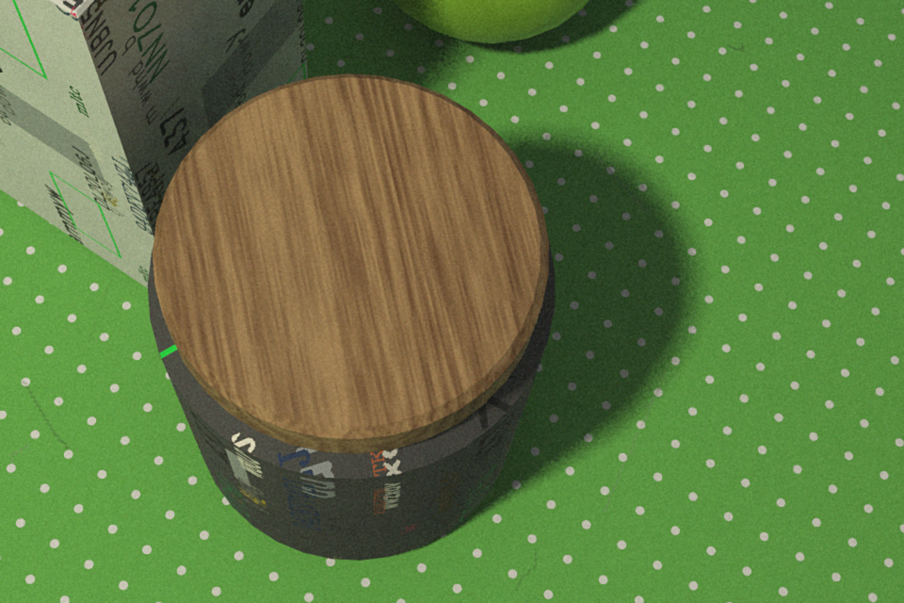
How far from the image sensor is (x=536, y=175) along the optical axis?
1.417 feet

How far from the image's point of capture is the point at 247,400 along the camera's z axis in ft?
0.93

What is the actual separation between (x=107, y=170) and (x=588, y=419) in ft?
0.49

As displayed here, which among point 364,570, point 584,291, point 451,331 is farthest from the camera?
point 584,291

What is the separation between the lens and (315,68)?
1.446 feet

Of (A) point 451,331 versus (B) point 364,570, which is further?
(B) point 364,570

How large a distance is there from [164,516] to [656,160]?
0.583 ft

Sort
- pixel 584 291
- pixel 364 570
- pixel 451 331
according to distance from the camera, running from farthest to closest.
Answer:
pixel 584 291, pixel 364 570, pixel 451 331

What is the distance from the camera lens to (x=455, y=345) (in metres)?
0.29

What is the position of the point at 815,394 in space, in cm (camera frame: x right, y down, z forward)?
(10.3, 2.6, 41.2)

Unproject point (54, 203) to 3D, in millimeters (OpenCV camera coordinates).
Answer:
(-108, -27, 395)

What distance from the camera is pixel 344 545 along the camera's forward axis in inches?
14.36

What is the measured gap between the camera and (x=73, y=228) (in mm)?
405

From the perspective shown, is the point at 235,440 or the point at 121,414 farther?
the point at 121,414

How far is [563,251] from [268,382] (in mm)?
158

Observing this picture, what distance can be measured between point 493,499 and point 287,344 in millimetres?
126

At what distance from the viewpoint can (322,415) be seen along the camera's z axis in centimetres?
28.2

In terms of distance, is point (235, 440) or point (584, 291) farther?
point (584, 291)

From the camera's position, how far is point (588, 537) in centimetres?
39.4

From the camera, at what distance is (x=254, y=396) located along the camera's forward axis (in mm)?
283

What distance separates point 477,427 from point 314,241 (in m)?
0.05

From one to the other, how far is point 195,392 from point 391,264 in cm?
4.9

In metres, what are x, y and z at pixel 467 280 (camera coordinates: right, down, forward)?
(0.003, -0.004, 0.294)
